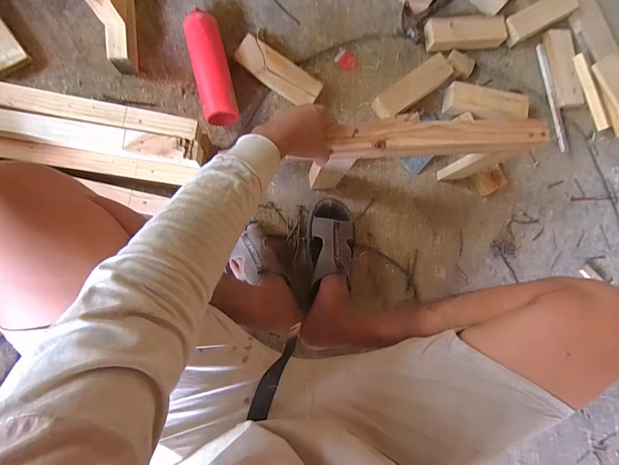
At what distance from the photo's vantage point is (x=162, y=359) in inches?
9.27

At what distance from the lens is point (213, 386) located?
37.9cm

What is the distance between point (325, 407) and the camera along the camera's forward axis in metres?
0.424

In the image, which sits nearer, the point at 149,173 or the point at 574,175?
the point at 149,173

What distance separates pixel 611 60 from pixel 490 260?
0.609 metres

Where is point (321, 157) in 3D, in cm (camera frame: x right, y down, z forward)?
(1.8, -11.3, 49.5)

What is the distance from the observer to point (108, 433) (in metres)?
0.184

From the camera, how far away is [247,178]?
353mm

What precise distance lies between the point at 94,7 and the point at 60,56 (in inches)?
6.27

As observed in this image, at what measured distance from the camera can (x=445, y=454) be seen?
1.316ft

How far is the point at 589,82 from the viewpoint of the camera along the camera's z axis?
811 mm

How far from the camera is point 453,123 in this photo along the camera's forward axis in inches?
20.78

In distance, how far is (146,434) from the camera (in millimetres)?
208

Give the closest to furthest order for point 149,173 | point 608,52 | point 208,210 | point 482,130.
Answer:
point 208,210 → point 482,130 → point 149,173 → point 608,52

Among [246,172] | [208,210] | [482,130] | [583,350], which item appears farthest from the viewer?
[482,130]

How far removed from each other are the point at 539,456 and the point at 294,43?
113.7 centimetres

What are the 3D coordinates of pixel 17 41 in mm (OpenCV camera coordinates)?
(-579, -378, 664)

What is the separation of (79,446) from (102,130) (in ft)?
1.830

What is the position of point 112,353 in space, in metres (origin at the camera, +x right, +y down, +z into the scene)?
(-0.128, 0.079, 0.211)

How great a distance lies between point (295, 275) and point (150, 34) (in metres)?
0.603

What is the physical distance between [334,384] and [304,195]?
415 mm

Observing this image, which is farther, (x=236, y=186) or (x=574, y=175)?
(x=574, y=175)
